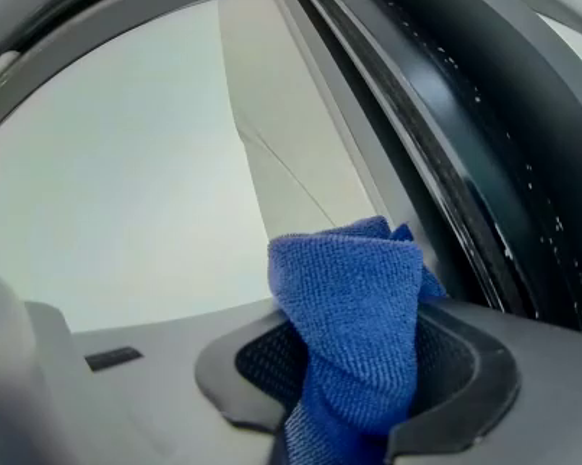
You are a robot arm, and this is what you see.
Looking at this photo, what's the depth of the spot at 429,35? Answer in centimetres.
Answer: That's 6 cm.
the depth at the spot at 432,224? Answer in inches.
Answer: Approximately 3 in.
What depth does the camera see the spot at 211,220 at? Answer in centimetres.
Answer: Around 16 cm.
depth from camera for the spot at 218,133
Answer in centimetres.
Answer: 17 cm from the camera.
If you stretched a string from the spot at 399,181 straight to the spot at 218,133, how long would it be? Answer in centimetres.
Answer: They're about 15 cm apart.
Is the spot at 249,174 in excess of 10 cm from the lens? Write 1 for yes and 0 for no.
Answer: 1
